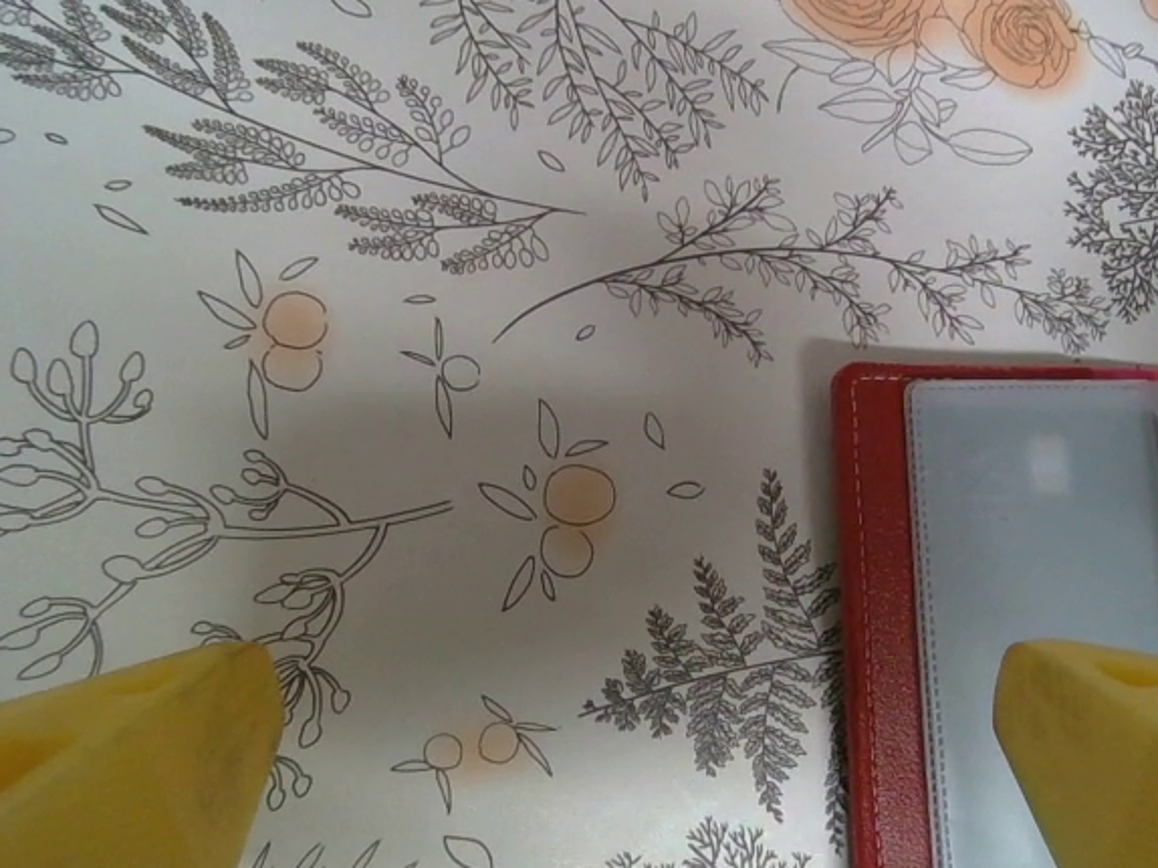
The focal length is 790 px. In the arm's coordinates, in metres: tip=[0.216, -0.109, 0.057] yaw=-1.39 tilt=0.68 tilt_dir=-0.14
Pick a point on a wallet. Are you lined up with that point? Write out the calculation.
Wallet: pixel (1023, 503)
Where the gripper would land if lowered vertically: (602, 628)
Error right in the image ≈ 0.083 m
Error up in the image ≈ 0.020 m
Image right, in the arm's axes = (cos(yaw), sin(yaw)) = (cos(-1.39), sin(-1.39)) = (0.180, -0.984)
Image up, in the arm's axes = (-sin(yaw), cos(yaw)) = (0.984, 0.180)
Move = error right × image right + error up × image up = 0.083 × (0.180, -0.984) + 0.020 × (0.984, 0.180) = (0.035, -0.078) m
Target = tip + move = (0.216, -0.109) + (0.035, -0.078) = (0.251, -0.187) m
Length of the move = √(0.035² + (-0.078)²) = 0.085 m
Lined up (within 0.02 m)? 0.085 ≥ 0.02, so no
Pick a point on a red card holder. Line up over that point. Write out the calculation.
Red card holder: pixel (872, 465)
Where the gripper would land if lowered vertically: (602, 628)
Error right in the image ≈ 0.049 m
Error up in the image ≈ 0.029 m
Image right, in the arm's axes = (cos(yaw), sin(yaw)) = (cos(-1.39), sin(-1.39)) = (0.180, -0.984)
Image up, in the arm's axes = (-sin(yaw), cos(yaw)) = (0.984, 0.180)
Move = error right × image right + error up × image up = 0.049 × (0.180, -0.984) + 0.029 × (0.984, 0.180) = (0.037, -0.043) m
Target = tip + move = (0.216, -0.109) + (0.037, -0.043) = (0.253, -0.152) m
Length of the move = √(0.037² + (-0.043)²) = 0.057 m
Lined up before moving (within 0.02 m)? 0.057 ≥ 0.02, so no
